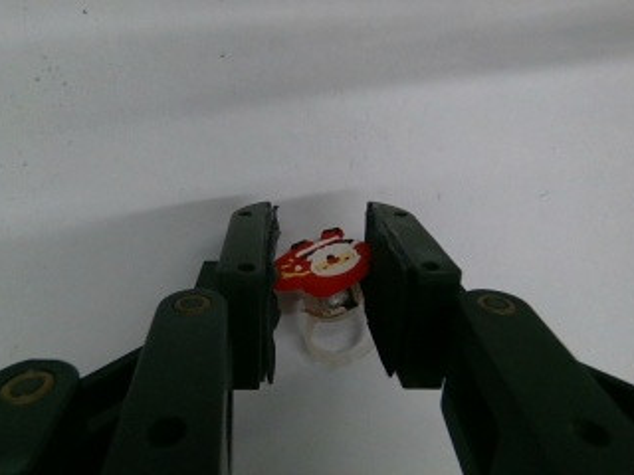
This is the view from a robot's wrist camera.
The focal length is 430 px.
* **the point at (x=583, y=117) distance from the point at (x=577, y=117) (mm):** 2
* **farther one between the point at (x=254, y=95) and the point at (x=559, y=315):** point at (x=559, y=315)
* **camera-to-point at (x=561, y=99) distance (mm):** 136
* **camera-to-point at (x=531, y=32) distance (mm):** 133
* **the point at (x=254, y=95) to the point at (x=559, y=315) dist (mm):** 109
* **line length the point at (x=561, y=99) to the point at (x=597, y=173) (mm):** 26
